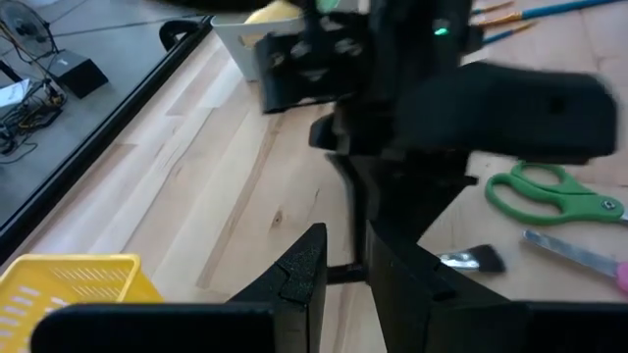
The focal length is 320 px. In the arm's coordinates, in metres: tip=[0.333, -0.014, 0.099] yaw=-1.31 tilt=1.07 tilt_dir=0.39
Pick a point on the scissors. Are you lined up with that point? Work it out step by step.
Scissors: at (583, 205)
Where the gripper would land, going straight down: (377, 330)
Offset right in the image ~ 0.145 m
Offset up in the image ~ 0.067 m
Image right, in the arm's axes = (cos(yaw), sin(yaw)) = (cos(-1.31), sin(-1.31)) = (0.258, -0.966)
Image up, in the arm's axes = (-sin(yaw), cos(yaw)) = (0.966, 0.258)
Move = offset right * image right + offset up * image up = 0.145 * (0.258, -0.966) + 0.067 * (0.966, 0.258) = (0.102, -0.123) m
New position = tip + move = (0.333, -0.014) + (0.102, -0.123) = (0.435, -0.137) m
Length of the move = sqrt(0.102**2 + (-0.123)**2) = 0.160 m
Lined up (within 0.02 m)? 0.160 >= 0.02, so no
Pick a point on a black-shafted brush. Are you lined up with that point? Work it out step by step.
Black-shafted brush: at (478, 259)
Where the gripper would land, going straight down: (377, 330)
Offset right in the image ~ 0.070 m
Offset up in the image ~ 0.039 m
Image right, in the arm's axes = (cos(yaw), sin(yaw)) = (cos(-1.31), sin(-1.31)) = (0.258, -0.966)
Image up, in the arm's axes = (-sin(yaw), cos(yaw)) = (0.966, 0.258)
Move = offset right * image right + offset up * image up = 0.070 * (0.258, -0.966) + 0.039 * (0.966, 0.258) = (0.056, -0.058) m
New position = tip + move = (0.333, -0.014) + (0.056, -0.058) = (0.389, -0.072) m
Length of the move = sqrt(0.056**2 + (-0.058)**2) = 0.081 m
Lined up (within 0.02 m)? 0.081 >= 0.02, so no
